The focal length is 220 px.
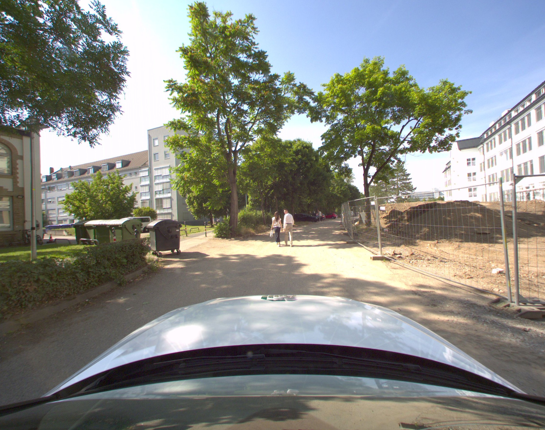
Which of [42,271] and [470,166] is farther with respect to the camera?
[470,166]

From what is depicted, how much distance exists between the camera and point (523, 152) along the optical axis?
37.5 metres

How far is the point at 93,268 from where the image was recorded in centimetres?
439

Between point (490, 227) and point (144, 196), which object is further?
point (144, 196)

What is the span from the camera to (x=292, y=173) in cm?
2432

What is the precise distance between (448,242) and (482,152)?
6550 cm

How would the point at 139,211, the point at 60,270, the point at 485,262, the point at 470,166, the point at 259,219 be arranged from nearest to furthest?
the point at 60,270
the point at 485,262
the point at 259,219
the point at 139,211
the point at 470,166

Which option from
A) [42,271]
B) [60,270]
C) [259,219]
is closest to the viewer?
[42,271]

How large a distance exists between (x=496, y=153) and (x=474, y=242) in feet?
189

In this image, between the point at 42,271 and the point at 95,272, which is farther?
the point at 95,272

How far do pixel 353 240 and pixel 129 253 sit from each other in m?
8.71

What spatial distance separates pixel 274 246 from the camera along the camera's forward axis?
10.2m

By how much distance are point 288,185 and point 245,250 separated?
1559 cm

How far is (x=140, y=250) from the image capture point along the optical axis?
5.91m

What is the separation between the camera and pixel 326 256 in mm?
7388

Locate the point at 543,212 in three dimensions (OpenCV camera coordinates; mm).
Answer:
(18069, -164, 14088)

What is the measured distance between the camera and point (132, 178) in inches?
1847

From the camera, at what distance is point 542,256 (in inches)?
231

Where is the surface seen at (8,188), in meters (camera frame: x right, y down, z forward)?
(-17.37, -1.76, 14.37)

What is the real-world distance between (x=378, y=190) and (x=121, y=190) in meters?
67.2

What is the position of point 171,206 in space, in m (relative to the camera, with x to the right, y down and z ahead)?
(-19.94, -1.74, 42.70)

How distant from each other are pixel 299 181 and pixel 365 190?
1045 centimetres

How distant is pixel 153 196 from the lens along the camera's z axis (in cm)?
4466
